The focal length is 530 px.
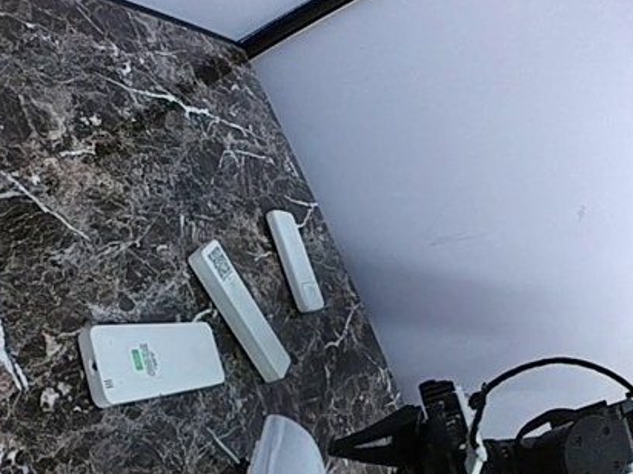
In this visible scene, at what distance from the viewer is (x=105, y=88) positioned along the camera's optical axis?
0.47m

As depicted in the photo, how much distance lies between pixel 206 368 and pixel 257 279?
0.590 feet

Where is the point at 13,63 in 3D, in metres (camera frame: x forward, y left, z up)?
(0.364, 0.242, 0.147)

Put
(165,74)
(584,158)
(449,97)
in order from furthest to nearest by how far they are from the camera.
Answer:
(449,97)
(584,158)
(165,74)

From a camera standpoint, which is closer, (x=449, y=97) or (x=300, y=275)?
(x=300, y=275)

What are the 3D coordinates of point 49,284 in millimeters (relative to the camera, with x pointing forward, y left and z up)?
(322, 179, -29)

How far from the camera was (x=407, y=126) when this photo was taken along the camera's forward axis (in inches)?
34.05

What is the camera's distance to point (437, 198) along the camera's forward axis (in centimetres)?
86.1

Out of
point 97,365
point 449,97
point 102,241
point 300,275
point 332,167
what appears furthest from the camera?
point 332,167

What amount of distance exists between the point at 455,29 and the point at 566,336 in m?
0.54

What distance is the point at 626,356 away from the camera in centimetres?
77.3

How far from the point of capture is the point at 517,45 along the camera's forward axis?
789 mm

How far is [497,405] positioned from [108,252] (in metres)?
0.73

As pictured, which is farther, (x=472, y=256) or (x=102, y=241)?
(x=472, y=256)

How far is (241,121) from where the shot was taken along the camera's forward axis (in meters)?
0.72

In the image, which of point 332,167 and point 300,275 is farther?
point 332,167

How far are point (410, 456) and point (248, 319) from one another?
19.6 centimetres

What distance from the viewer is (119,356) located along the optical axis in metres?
0.33

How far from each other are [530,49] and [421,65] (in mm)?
185

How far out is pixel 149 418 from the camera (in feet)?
1.16

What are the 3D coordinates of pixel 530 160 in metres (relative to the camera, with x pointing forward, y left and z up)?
(0.803, -0.346, 0.129)

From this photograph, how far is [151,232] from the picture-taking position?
17.54 inches

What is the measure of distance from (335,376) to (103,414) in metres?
0.38
